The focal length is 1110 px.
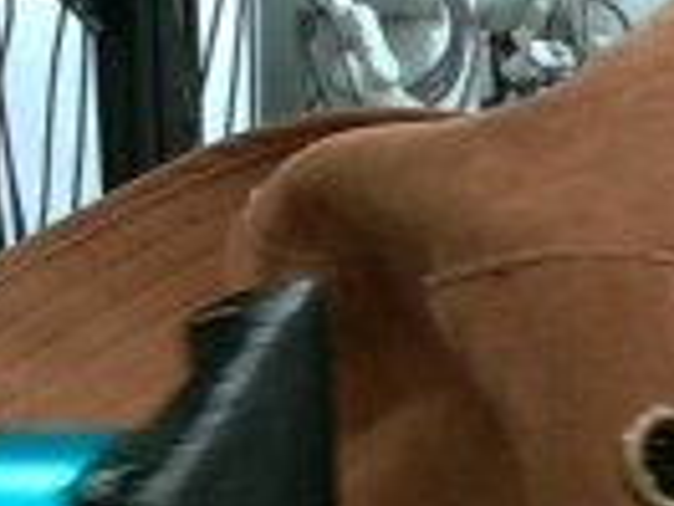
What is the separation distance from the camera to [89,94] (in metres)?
1.251

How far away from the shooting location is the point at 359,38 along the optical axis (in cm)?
262.8

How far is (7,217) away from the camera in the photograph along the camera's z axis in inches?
44.69

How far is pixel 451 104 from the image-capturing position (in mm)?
2833
